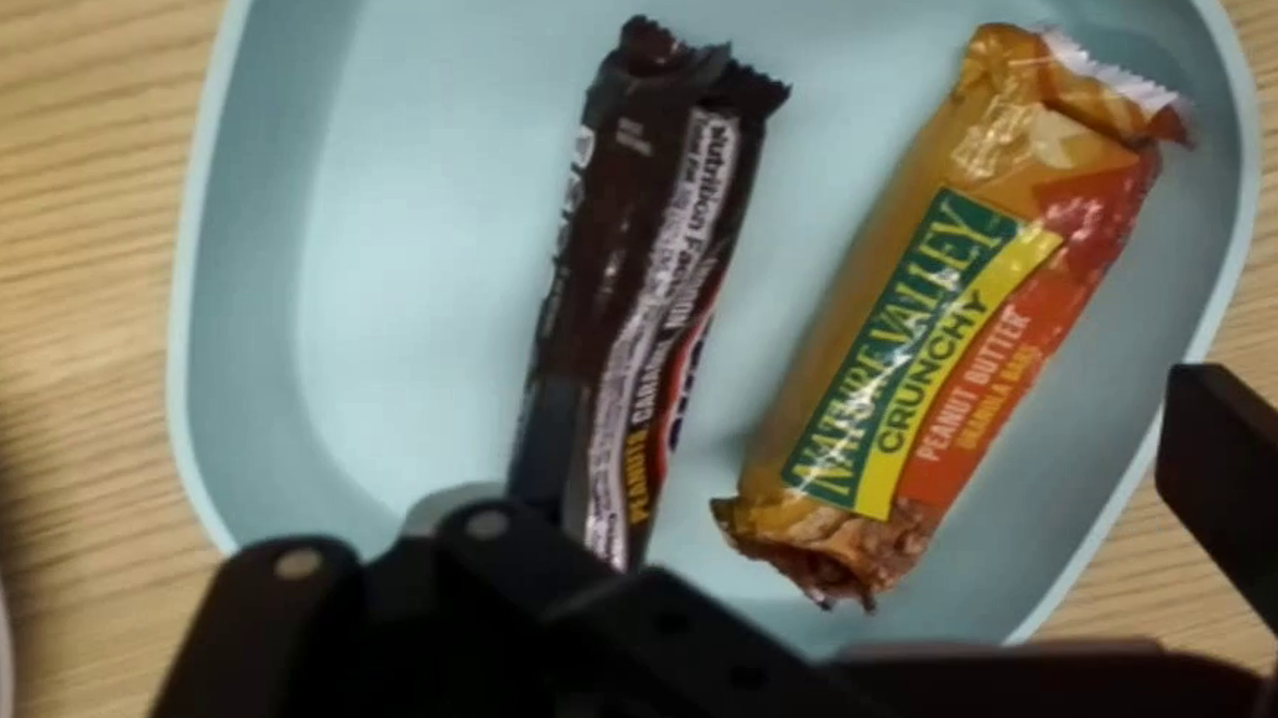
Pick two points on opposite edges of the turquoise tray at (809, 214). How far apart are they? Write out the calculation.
Physical size ≈ 19.0 cm
Edges: (203, 107), (1232, 290)
Size in the image = √((1232 − 203)² + (290 − 107)²) = 1045 px
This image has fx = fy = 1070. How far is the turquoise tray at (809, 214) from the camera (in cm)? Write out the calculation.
Distance = focal length × physical size ÷ size in the image = 1070 × 19.0 ÷ 1045 = 19.5 cm
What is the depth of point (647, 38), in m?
0.19
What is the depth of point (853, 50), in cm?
20.8
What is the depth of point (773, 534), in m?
0.22
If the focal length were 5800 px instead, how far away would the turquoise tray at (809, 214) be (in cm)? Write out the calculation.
Distance = focal length × physical size ÷ size in the image = 5800 × 19.0 ÷ 1045 = 105.5 cm
